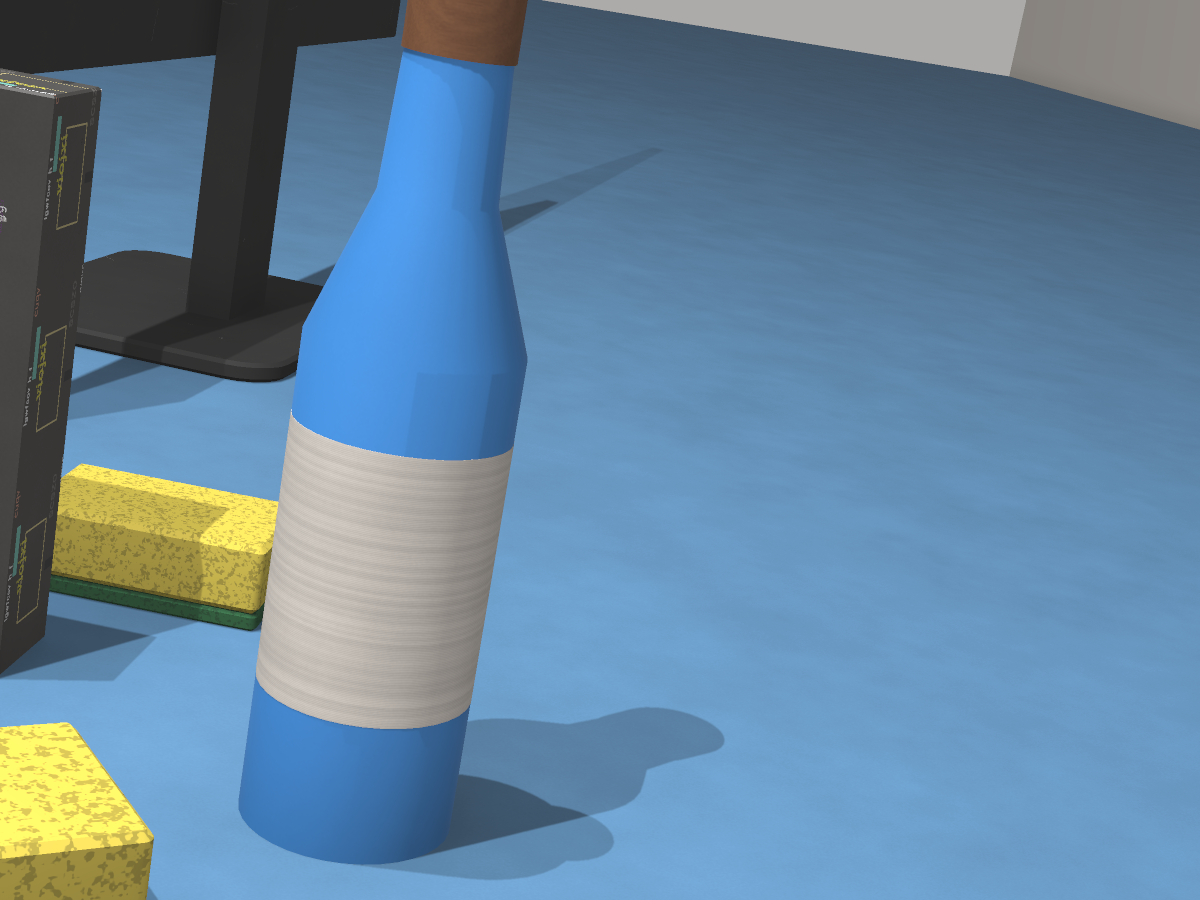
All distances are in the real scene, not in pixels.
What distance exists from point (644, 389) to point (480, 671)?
0.465 m

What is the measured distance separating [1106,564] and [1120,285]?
38.87 inches

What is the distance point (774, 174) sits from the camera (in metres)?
2.265

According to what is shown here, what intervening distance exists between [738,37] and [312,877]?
4.719 metres

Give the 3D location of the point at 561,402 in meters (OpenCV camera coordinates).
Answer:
(-0.021, -0.025, 1.064)

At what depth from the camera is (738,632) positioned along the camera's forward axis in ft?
2.502

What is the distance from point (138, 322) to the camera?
40.61 inches

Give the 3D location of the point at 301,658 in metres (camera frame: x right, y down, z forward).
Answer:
(-0.079, 0.055, 0.522)

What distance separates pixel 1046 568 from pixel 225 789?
0.476 m

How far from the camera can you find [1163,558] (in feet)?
3.184

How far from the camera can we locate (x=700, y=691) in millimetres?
697

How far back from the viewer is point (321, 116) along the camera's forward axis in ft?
6.771

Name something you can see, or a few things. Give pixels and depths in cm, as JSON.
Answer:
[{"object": "bottle", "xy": [395, 472], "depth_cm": 50.4}]

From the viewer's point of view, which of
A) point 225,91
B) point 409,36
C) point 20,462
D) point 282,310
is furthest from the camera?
point 282,310

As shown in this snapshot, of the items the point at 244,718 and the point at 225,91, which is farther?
the point at 225,91

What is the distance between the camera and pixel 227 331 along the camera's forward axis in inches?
41.18

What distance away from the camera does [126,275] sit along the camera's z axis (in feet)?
3.720

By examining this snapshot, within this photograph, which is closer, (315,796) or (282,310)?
(315,796)
